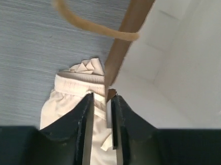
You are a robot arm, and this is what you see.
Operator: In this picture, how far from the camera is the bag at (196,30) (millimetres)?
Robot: 396
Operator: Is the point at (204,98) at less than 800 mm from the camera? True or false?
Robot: true
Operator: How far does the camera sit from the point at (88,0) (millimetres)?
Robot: 369
